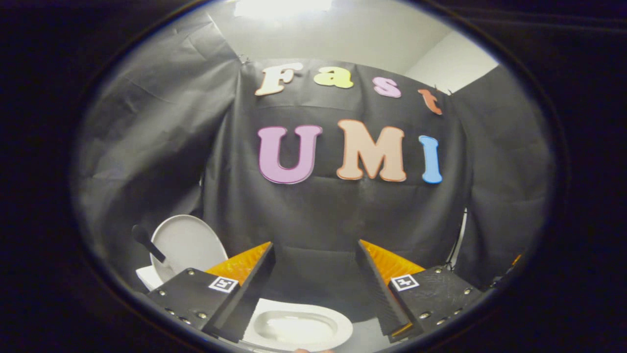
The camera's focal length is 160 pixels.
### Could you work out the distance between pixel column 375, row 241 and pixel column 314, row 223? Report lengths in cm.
30.3 cm

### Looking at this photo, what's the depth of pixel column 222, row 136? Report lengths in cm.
71.0 cm

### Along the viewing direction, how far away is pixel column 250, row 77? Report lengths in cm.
79.1 cm

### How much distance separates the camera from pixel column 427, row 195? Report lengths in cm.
68.0 cm

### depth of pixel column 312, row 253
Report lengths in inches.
26.4 in

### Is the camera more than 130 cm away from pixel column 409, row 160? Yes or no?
no

